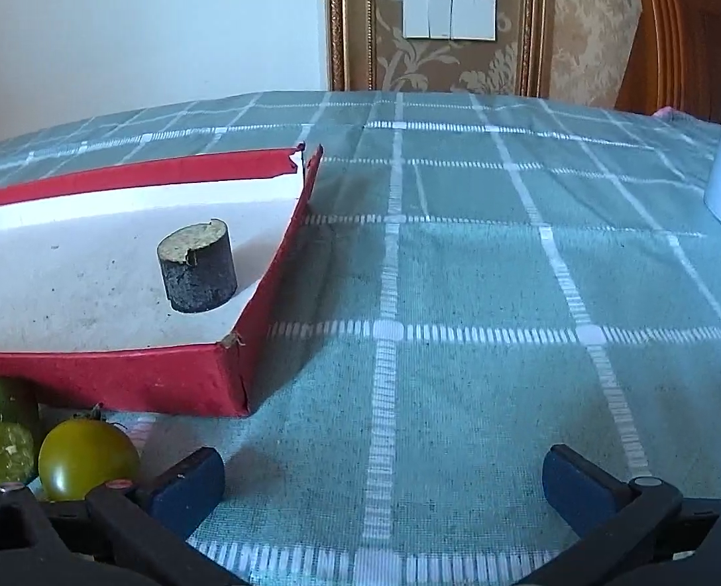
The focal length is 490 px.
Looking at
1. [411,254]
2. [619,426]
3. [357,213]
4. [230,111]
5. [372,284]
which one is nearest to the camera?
[619,426]

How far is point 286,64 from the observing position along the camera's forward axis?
0.849 metres

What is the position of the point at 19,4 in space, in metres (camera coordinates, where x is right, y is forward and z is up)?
(-0.648, 0.652, 0.562)

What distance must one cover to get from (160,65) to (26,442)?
850 mm

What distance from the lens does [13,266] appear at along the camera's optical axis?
0.273 m

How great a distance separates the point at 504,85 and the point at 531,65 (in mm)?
72

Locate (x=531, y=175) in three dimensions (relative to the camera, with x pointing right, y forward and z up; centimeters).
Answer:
(13.1, 36.0, 9.3)

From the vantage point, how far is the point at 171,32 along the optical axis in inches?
30.28

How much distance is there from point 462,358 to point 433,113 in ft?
1.261

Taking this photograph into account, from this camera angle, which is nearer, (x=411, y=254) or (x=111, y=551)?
(x=111, y=551)

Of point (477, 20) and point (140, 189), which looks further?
point (477, 20)

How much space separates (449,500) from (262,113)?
0.491m

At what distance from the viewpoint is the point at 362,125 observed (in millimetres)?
466

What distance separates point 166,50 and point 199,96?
0.374 ft

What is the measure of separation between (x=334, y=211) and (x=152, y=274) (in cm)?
11.8

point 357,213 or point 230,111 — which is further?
point 230,111

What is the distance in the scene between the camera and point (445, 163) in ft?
1.238

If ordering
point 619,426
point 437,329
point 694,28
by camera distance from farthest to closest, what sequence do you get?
point 694,28, point 437,329, point 619,426

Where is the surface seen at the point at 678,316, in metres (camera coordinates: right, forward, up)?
(0.160, 0.213, -0.009)

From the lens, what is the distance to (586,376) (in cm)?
18.2

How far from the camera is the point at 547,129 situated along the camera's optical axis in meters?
0.467

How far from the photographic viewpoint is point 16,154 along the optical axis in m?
0.536

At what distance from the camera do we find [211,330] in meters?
0.212
